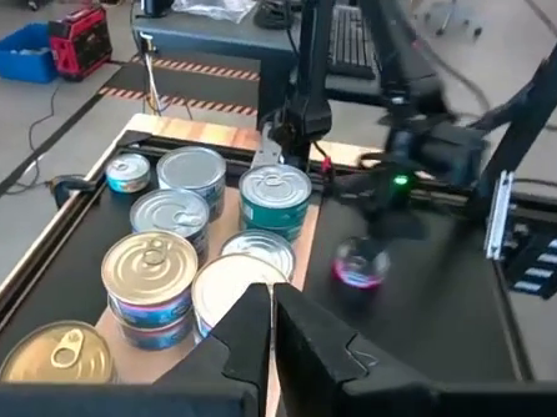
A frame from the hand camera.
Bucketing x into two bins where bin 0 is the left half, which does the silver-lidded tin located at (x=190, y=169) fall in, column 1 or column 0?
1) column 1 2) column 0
2
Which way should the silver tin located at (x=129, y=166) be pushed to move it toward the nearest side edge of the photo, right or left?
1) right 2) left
2
